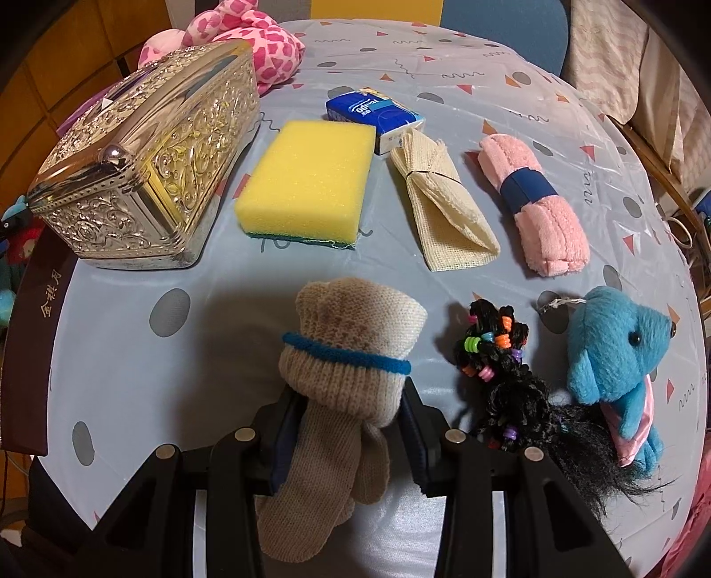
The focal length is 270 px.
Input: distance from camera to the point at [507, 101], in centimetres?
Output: 23.1 centimetres.
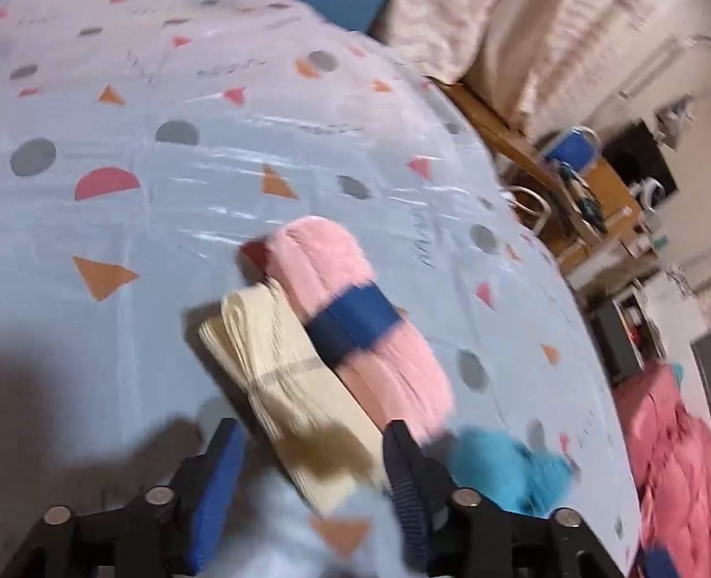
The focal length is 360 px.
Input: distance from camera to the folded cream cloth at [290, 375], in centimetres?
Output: 14.2 centimetres.
